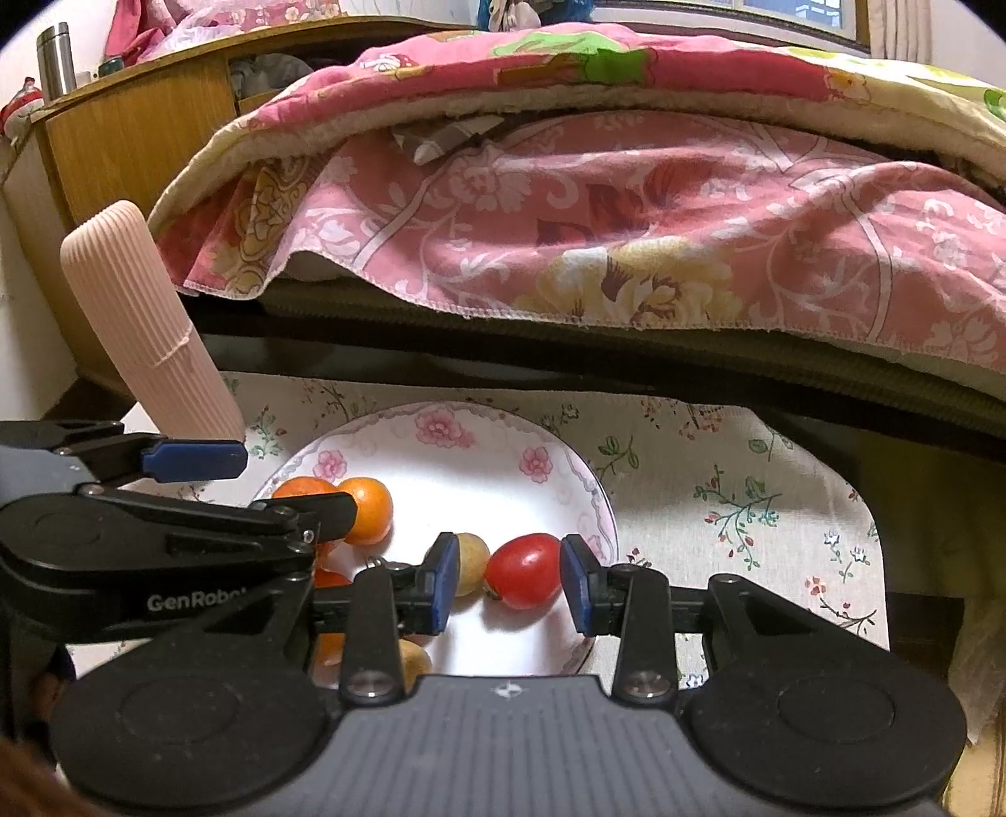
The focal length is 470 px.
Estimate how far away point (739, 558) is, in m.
0.197
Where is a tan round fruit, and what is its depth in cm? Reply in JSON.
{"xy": [476, 554], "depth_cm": 19.1}
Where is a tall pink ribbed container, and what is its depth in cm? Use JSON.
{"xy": [169, 361], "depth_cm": 21.9}
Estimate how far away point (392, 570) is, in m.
0.101
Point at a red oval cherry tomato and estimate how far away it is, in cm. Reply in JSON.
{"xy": [522, 571], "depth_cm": 17.8}
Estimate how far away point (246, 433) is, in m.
0.304
